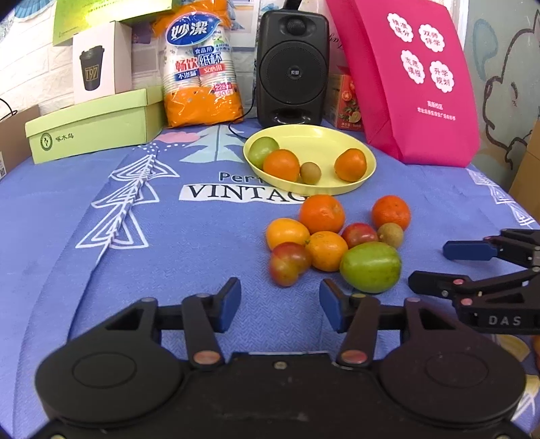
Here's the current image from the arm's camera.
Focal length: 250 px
**Question:** Is the camera more than 40 cm away from the spot at (329, 181)?
**Answer:** no

**Question:** Find out if the yellow plate near (357, 142) is farther than 80 cm from the camera
**Answer:** no

**Question:** Please report the distance between the lens and the red-and-yellow plum near (289, 263). No need to be exact.
**Answer:** 17 cm

